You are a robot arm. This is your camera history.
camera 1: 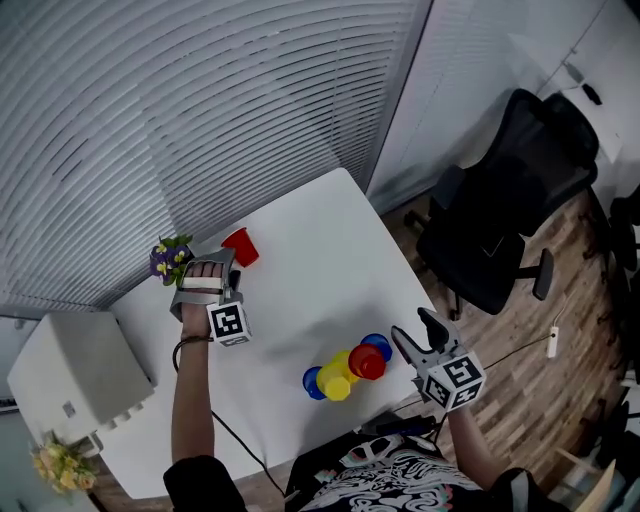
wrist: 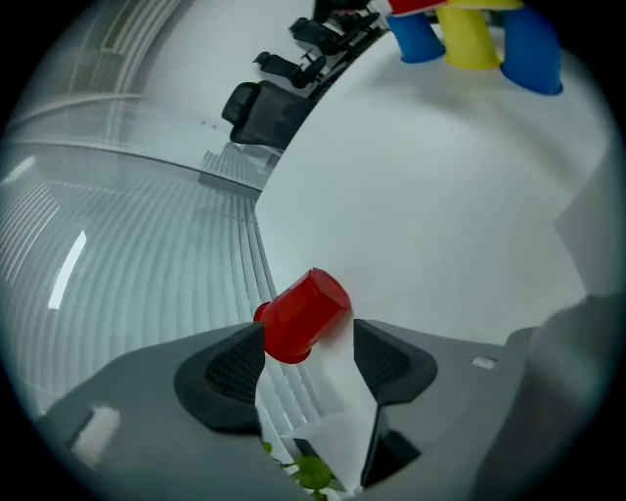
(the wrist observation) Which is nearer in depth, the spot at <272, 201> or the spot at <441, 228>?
the spot at <441, 228>
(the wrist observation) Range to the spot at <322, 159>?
197 mm
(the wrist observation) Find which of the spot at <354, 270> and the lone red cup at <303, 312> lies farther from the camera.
the spot at <354, 270>
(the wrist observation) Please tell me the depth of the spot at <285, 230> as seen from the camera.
238 mm
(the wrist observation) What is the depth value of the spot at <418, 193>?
101 mm
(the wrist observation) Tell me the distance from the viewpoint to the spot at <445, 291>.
79 mm
